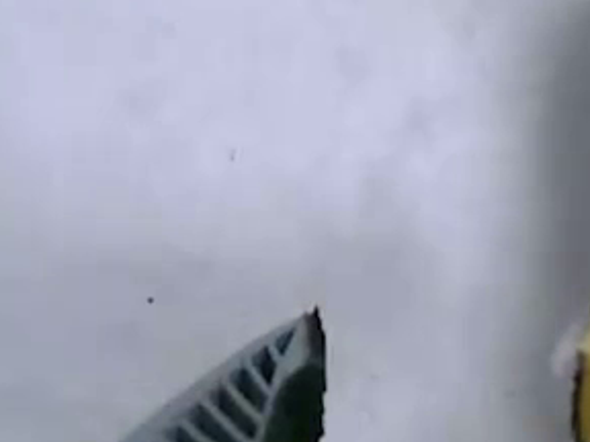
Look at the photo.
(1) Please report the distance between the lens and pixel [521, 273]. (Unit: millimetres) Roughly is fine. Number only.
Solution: 164
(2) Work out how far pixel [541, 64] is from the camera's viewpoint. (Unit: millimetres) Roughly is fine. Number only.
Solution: 164
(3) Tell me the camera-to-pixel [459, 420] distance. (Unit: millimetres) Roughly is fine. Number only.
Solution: 165
